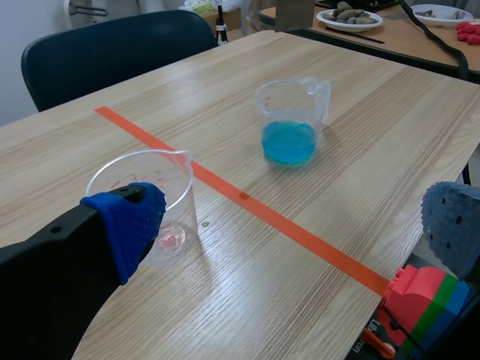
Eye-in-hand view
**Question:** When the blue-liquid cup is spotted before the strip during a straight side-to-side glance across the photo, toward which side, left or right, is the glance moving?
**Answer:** Right.

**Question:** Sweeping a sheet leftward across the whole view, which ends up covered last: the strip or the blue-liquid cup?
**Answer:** The blue-liquid cup.

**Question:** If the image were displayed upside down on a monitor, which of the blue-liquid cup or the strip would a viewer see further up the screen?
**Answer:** The strip.

